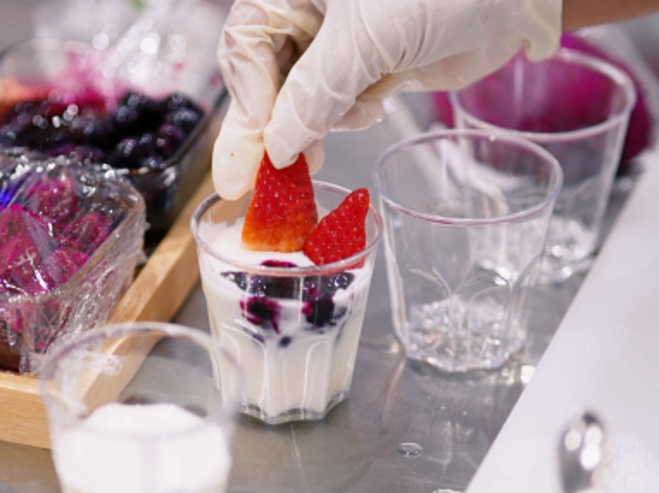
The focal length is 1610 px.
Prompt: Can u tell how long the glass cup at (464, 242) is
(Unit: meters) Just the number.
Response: 0.097

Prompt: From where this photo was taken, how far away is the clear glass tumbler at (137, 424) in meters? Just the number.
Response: 0.541

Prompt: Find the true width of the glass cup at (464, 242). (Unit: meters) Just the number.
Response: 0.063

